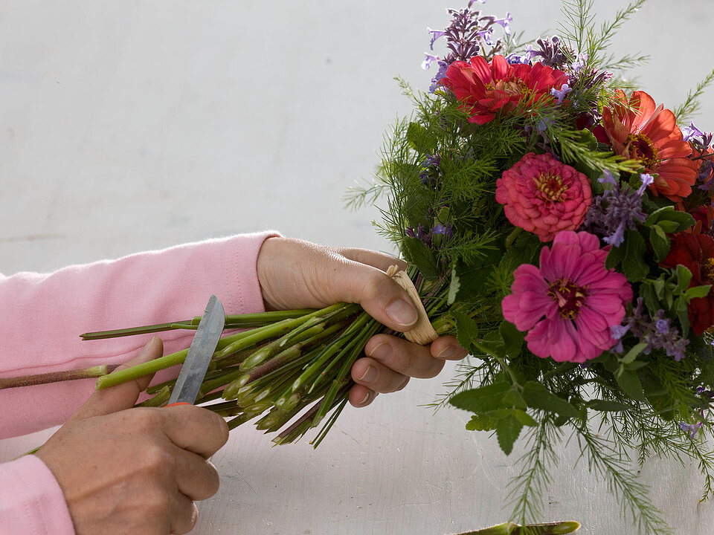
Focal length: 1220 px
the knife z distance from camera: 59.4cm
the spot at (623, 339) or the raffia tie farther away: the raffia tie
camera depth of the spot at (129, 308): 63.5cm
